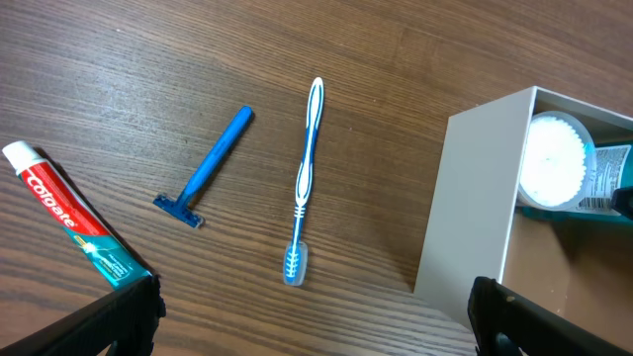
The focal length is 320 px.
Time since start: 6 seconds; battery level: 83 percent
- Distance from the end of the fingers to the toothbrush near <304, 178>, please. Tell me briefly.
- 19.5 centimeters in a straight line.
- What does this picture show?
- It shows a toothpaste tube, a razor and a toothbrush on a wooden surface beside an open box with items inside, with dark gripper fingers at the bottom edge.
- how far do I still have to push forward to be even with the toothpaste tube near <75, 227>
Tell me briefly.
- Approximately 13.2 centimeters.
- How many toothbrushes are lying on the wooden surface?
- There is one toothbrush on the wooden surface.
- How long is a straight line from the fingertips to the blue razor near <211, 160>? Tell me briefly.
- The blue razor near <211, 160> is 19.8 centimeters away.
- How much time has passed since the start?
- 6 seconds have passed since the start.
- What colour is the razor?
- The razor is blue.
